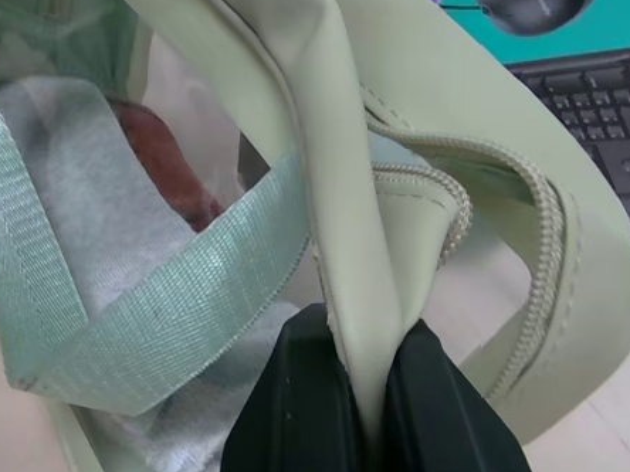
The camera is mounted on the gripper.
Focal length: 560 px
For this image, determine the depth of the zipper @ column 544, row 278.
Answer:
Around 90 millimetres.
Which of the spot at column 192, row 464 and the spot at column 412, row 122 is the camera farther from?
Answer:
The spot at column 192, row 464.
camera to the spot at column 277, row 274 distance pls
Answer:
Around 100 millimetres.
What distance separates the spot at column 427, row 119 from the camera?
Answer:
Around 110 millimetres.
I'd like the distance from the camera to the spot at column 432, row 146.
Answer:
Around 104 millimetres.
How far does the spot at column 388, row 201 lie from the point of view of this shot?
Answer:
Around 89 millimetres.
